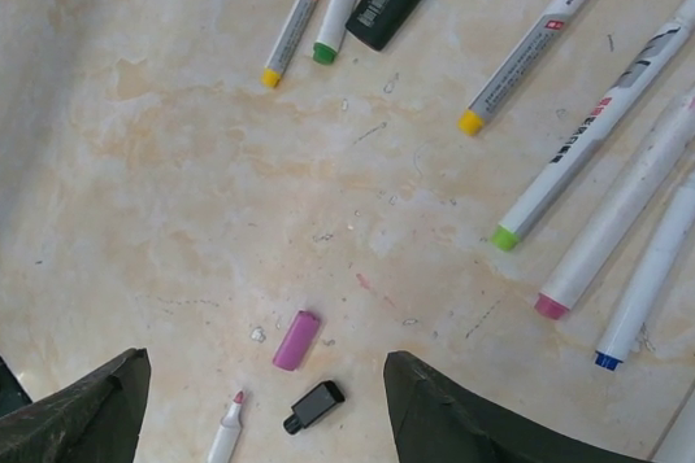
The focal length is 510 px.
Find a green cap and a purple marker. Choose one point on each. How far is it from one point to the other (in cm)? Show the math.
Green cap: pixel (324, 53), depth ≈ 26.1 cm
Purple marker: pixel (303, 330), depth ≈ 25.8 cm
Gap in the image plane ≈ 14.2 cm
Depth gap = 26.1 - 25.8 = 0.3 cm
Straight-line distance = √(gap in the image plane² + depth gap²) = √(14.2² + 0.3²) = 14.2 cm
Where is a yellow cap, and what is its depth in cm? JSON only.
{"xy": [470, 122], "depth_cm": 22.0}
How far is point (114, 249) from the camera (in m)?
0.345
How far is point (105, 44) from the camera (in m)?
0.362
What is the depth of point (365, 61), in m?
0.256
